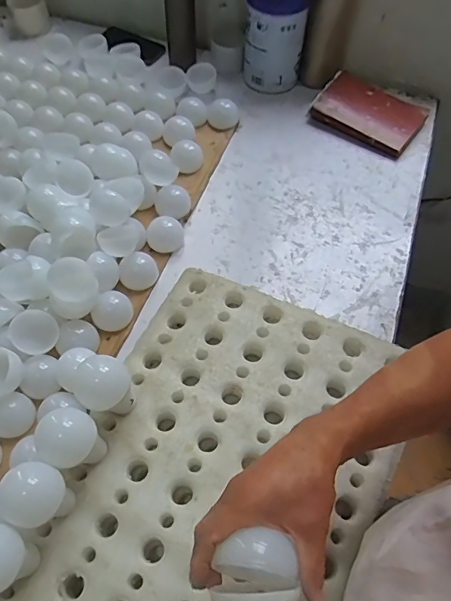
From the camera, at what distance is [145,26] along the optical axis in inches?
47.71

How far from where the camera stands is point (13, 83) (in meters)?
1.021

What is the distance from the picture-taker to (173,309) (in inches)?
26.55

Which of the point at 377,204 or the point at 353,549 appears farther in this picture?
the point at 377,204

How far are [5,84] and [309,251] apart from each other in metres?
0.745

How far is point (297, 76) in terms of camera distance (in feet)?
3.455

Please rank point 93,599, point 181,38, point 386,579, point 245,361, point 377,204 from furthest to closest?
point 181,38 → point 377,204 → point 245,361 → point 93,599 → point 386,579

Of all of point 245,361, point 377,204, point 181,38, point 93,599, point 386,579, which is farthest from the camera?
point 181,38

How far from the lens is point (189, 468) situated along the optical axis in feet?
1.772

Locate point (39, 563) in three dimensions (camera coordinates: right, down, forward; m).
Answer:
(-0.206, 0.294, 0.470)

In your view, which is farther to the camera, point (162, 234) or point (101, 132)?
point (101, 132)

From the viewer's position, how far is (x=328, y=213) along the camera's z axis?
879mm

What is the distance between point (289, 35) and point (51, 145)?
519 mm

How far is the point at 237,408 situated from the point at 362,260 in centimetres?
38.6

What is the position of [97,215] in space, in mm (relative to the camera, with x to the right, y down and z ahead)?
(-213, -134, 771)

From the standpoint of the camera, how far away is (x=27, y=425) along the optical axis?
2.047 ft

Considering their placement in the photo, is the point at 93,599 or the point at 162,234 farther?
the point at 162,234

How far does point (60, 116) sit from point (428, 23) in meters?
0.767

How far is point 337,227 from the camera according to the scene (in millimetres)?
860

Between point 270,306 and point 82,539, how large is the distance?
396 millimetres

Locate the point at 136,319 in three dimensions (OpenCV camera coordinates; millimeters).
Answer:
(-144, 36, 733)

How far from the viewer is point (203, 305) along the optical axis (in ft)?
2.207

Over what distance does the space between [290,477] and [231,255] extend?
53.1 cm
